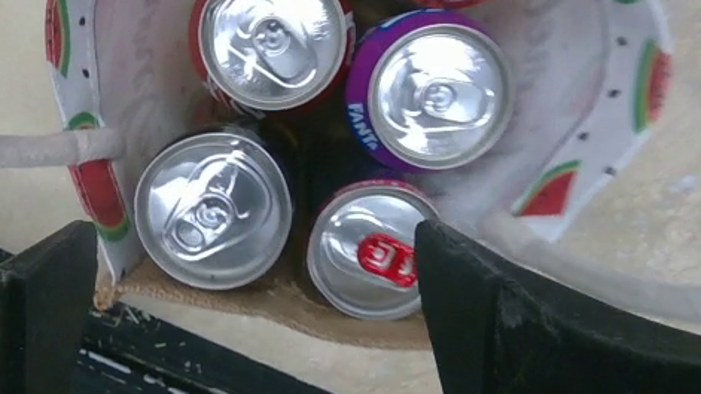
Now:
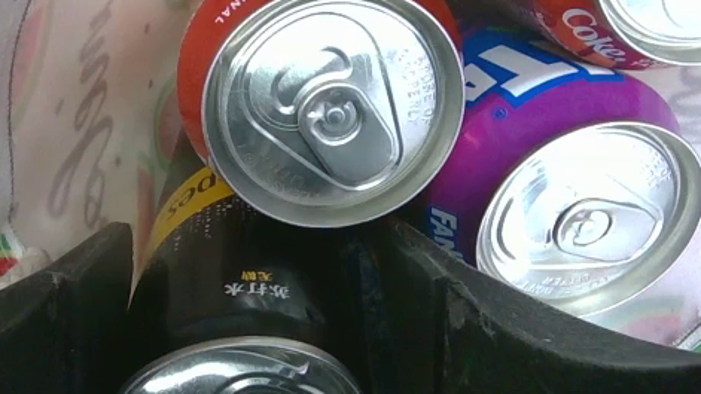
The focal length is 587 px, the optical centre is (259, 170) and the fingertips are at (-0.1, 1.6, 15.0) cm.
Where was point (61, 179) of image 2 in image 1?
[126, 114]
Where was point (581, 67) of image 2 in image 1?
[422, 8]
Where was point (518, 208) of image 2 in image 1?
[395, 90]
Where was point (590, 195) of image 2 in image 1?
[436, 75]
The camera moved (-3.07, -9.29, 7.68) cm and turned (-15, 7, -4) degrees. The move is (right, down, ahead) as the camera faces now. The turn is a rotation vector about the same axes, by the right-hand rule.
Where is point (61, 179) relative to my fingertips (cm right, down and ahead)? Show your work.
Same point in image 1: (126, 114)
Lens distortion: small
Corrected for the turn = (126, 114) rotated by (15, -7, 4) degrees = (47, -67)
Parallax in y = -67 - 179 = -246 px
Pixels from centre = -67 - 170 = -237 px
Depth = (focal length * move down - pixels from centre * move ahead) / parallax = (587 * (-9.29) - (-237) * 7.68) / (-246) = (-5453.23 - (-1820.16)) / (-246) = -3633.07 / (-246) = 14.8 cm
Right of the camera = (x - centre x) * depth / focal length = (61 - 259) * 14.8 / 587 = -5.0 cm
Down from the camera = (y - centre y) * depth / focal length = (179 - 170) * 14.8 / 587 = 0.2 cm
From the fingertips = (right, down, depth) - fingertips = (-5.0, 0.2, 14.8) - (-0.1, 1.6, 15.0) = (-4.9, -1.4, -0.2) cm
Is that point where the fingertips would close? maybe
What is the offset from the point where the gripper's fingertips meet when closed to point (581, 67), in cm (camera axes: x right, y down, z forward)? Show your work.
Same point in image 1: (422, 8)
Lens distortion: small
Corrected for the turn = (422, 8) rotated by (15, -7, 4) degrees = (378, -156)
Parallax in y = -156 - 67 = -223 px
Pixels from centre = -156 - 170 = -326 px
Depth = (focal length * move down - pixels from centre * move ahead) / parallax = (587 * (-9.29) - (-326) * 7.68) / (-223) = (-5453.23 - (-2503.68)) / (-223) = -2949.55 / (-223) = 13.2 cm
Right of the camera = (x - centre x) * depth / focal length = (581 - 259) * 13.2 / 587 = 7.2 cm
Down from the camera = (y - centre y) * depth / focal length = (67 - 170) * 13.2 / 587 = -2.3 cm
From the fingertips = (right, down, depth) - fingertips = (7.2, -2.3, 13.2) - (-0.1, 1.6, 15.0) = (7.3, -3.9, -1.8) cm
Is that point where the fingertips would close? no
